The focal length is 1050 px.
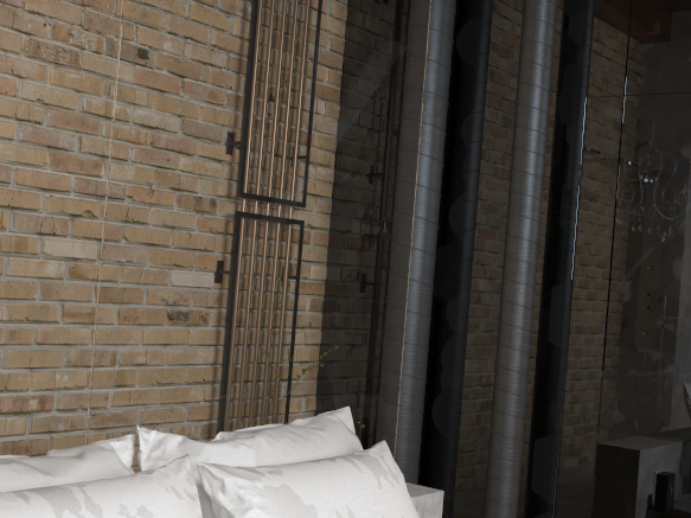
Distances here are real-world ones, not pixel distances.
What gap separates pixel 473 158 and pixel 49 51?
253 centimetres

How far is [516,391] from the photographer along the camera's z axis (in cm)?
420

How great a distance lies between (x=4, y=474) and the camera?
203 cm

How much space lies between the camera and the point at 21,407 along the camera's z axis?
2.42 meters

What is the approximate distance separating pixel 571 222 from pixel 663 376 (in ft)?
2.33

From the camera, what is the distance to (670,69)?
4152mm

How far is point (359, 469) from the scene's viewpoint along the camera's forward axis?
2660mm

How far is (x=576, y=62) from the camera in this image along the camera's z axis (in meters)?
4.38

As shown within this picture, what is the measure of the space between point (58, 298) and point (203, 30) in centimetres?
85

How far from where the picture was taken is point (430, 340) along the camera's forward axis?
4701 millimetres

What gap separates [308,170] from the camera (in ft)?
10.6

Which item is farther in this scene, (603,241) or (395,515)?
(603,241)

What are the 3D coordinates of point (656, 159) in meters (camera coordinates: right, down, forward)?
(1.20, -0.39, 4.16)

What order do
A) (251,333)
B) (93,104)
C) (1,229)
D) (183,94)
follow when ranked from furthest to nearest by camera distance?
(251,333), (183,94), (93,104), (1,229)

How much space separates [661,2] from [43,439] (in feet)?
9.73

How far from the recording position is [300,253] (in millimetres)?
3229

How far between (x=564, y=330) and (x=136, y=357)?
217 centimetres

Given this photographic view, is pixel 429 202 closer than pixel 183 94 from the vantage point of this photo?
No

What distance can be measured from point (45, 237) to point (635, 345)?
254 centimetres

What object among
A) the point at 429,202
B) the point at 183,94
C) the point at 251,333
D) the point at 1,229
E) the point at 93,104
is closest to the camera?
the point at 1,229

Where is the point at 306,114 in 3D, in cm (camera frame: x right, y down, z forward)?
(-12, -44, 322)

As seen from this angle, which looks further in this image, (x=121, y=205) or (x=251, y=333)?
(x=251, y=333)

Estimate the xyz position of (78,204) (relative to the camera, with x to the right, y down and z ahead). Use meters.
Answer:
(-0.65, -0.13, 2.52)
